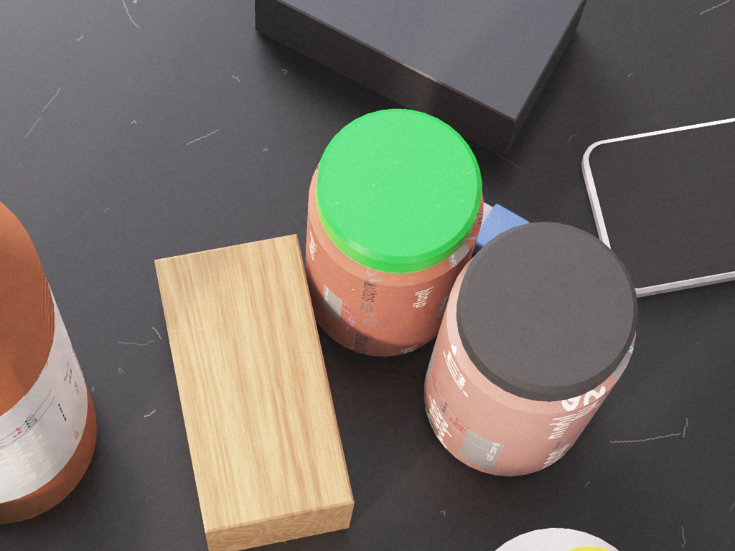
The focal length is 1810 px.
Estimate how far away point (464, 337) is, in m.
0.63
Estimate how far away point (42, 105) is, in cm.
78.3
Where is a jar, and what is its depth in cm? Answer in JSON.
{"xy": [390, 229], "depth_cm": 64.5}
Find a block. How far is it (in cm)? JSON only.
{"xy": [255, 394], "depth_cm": 69.2}
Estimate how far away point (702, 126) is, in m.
0.79
